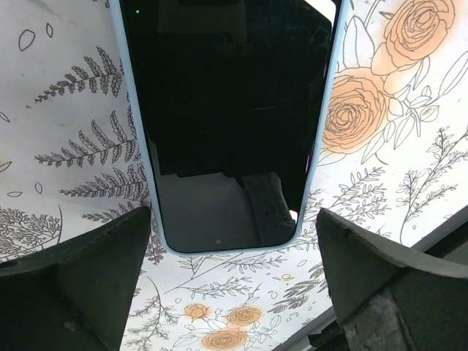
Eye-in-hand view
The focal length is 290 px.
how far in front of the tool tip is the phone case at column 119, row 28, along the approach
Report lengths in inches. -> 0.6 inches
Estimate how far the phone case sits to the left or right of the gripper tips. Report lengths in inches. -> Left: 1.4 inches
